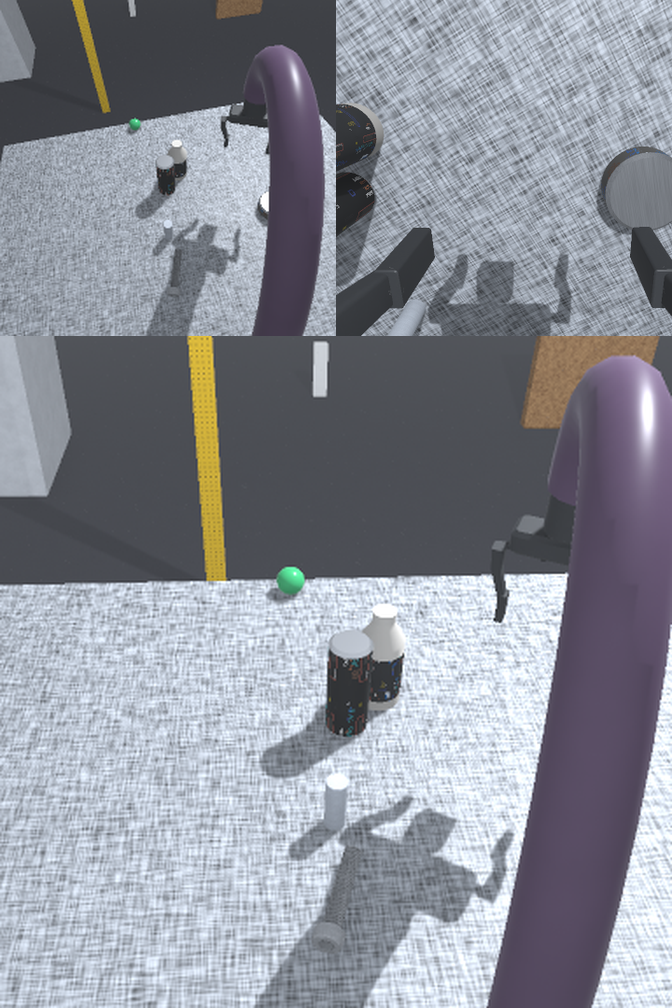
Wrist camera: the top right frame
I'm wondering how far the point at (592, 3) is from the cylinder at pixel (409, 319).
38.9 centimeters or so.
Depth-wise, which is further back, the point at (592, 3) or the point at (534, 252)?
The point at (534, 252), I'd say.
Farther one, the cylinder at pixel (409, 319) or the point at (620, 116)?
The cylinder at pixel (409, 319) is the more distant one.
Which is nearest the camera out of the point at (658, 72) and the point at (466, 182)?
I'd say the point at (658, 72).
distance from camera to the point at (533, 145)?
It's 32.8 centimeters away.
Measure how far the point at (534, 252) and the point at (533, 145) are from each other.
approx 12.9 centimeters
